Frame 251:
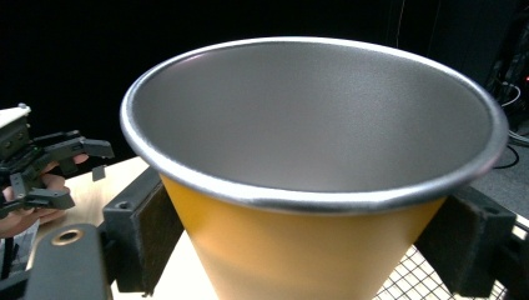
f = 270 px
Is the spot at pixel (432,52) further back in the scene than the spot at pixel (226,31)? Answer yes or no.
yes
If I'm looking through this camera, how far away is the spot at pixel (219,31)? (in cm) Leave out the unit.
97.1
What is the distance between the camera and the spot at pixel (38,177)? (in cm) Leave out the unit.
35.5
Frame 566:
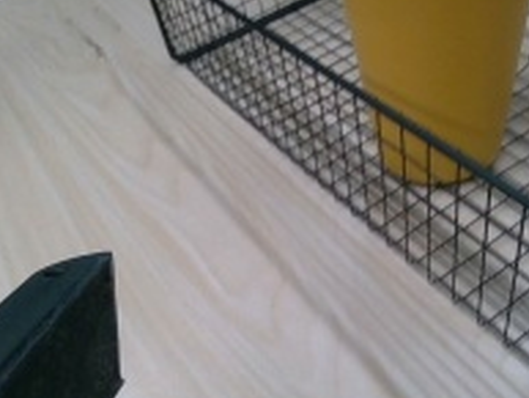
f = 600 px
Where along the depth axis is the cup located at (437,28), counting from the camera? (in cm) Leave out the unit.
21.6
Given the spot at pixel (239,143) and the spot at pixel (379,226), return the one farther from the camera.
spot at pixel (239,143)
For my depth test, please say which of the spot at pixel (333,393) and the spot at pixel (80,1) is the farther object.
spot at pixel (80,1)
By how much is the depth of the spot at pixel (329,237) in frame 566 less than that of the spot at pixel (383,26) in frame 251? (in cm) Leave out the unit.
107.1
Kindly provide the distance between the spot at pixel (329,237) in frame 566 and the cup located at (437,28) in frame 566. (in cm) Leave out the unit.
10.1
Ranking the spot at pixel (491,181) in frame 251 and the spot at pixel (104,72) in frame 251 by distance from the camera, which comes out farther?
spot at pixel (491,181) in frame 251
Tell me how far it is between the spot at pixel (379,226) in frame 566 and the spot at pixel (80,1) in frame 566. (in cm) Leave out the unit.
38.4
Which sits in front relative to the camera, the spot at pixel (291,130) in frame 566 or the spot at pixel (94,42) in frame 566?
spot at pixel (291,130) in frame 566
